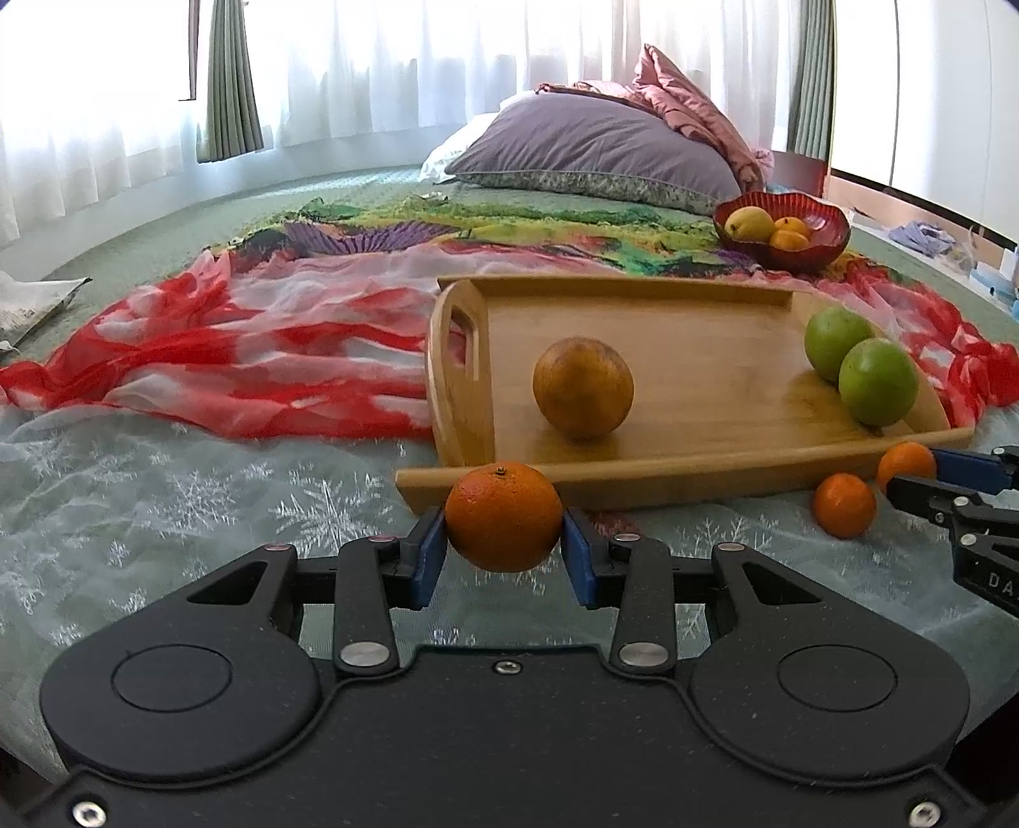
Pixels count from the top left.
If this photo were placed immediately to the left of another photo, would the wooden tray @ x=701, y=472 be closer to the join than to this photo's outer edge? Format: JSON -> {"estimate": "yes"}
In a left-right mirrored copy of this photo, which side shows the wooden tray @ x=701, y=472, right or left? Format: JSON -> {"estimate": "left"}
